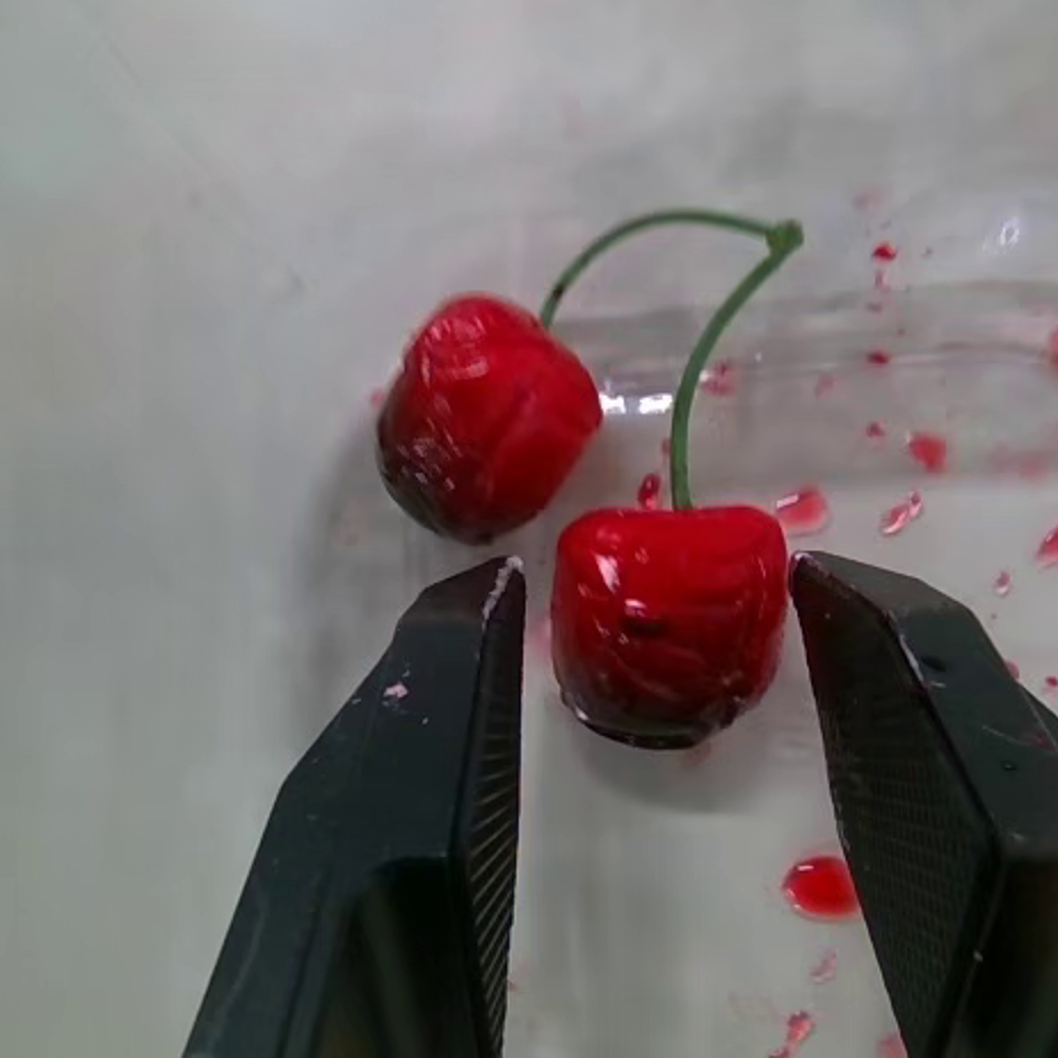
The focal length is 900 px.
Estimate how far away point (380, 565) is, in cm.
12.9
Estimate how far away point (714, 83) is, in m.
0.142
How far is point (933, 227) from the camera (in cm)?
12.8
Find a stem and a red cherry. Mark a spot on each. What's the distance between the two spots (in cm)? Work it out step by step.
Stem: at (787, 236), depth ≈ 13.1 cm
Red cherry: at (492, 407), depth ≈ 10.9 cm
Gap across the image ≈ 4.9 cm
Depth gap = 13.1 - 10.9 = 2.2 cm
Straight-line distance = √(gap across the image² + depth gap²) = √(4.9² + 2.2²) = 5.4 cm
